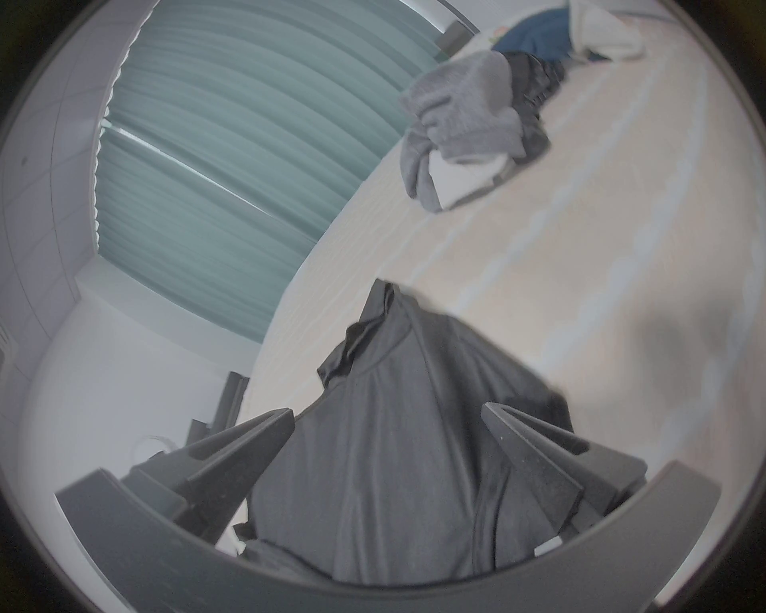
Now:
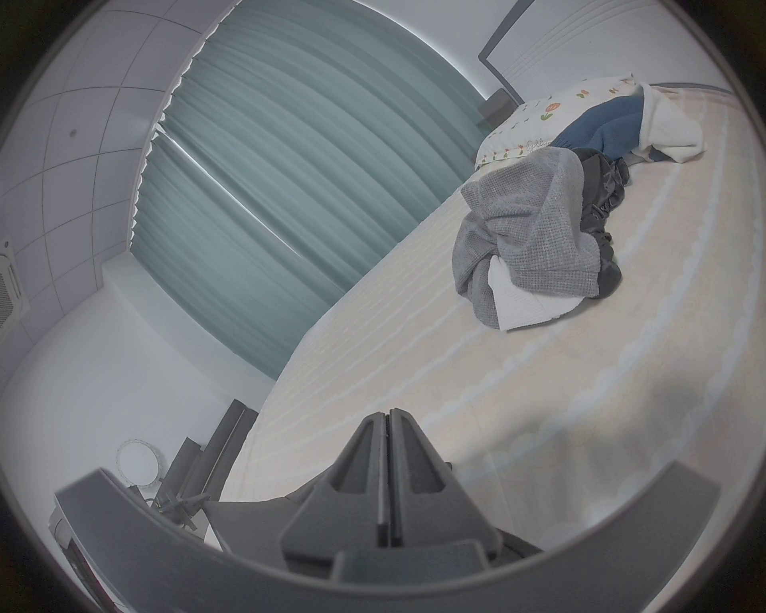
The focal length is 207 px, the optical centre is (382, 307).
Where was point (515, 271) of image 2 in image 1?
[441, 145]
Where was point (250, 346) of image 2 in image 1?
[236, 316]
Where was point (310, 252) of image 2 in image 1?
[277, 207]
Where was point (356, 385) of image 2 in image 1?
[329, 305]
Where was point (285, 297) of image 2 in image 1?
[260, 258]
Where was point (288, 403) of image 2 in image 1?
[276, 349]
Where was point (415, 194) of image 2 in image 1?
[376, 132]
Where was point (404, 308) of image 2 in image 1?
[366, 229]
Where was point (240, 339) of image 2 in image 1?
[225, 312]
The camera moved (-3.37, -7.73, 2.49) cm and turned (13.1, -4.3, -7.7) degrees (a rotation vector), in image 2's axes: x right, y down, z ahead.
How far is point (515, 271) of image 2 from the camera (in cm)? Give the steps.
Same point in image 1: (441, 145)
Lens distortion: too large to triangulate
Depth ~ 17.7 cm
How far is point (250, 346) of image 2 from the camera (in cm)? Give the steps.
Same point in image 1: (236, 316)
Lens distortion: too large to triangulate
Depth ~ 207.7 cm
